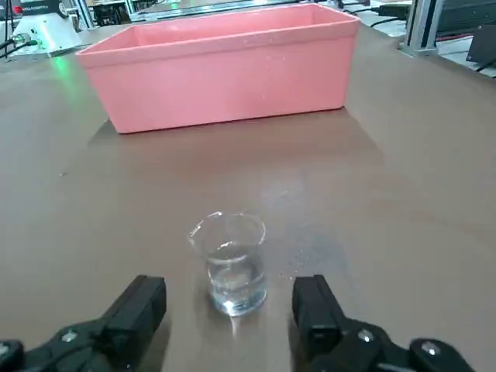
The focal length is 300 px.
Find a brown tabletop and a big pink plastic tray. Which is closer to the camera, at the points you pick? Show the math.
Brown tabletop: at (418, 202), depth ≈ 22.9 cm
Big pink plastic tray: at (224, 66), depth ≈ 34.1 cm
Comparison: 22.9 < 34.1
Closer to the camera: brown tabletop
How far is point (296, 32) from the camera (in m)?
0.321
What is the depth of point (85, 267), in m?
0.209
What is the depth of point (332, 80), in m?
0.361
